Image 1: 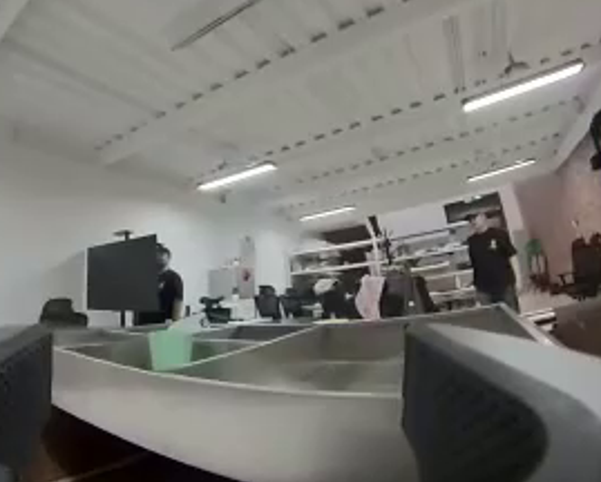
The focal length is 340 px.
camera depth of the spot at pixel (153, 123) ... 10.3 feet
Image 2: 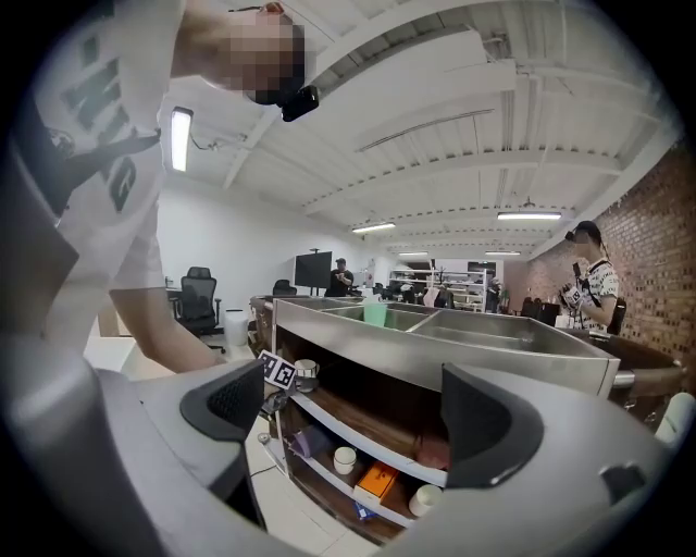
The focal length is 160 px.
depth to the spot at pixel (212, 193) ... 7.7 feet
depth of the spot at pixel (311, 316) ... 1.2 feet
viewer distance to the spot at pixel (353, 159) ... 6.8 feet
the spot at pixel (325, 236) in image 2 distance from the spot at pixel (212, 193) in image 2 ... 9.5 feet
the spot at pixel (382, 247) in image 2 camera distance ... 17.3 feet
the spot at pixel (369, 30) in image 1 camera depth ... 7.1 feet
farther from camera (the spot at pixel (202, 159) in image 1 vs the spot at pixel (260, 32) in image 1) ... the spot at pixel (202, 159) in image 1
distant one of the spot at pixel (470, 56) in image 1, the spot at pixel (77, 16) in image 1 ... the spot at pixel (470, 56) in image 1
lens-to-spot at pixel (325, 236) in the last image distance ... 14.7 feet
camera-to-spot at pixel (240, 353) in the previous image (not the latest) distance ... 1.4 feet
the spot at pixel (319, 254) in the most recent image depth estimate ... 10.9 feet
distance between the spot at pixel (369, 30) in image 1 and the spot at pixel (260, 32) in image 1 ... 2.7 feet
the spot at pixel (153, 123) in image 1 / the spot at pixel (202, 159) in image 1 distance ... 4.1 feet
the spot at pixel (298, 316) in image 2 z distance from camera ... 1.3 feet
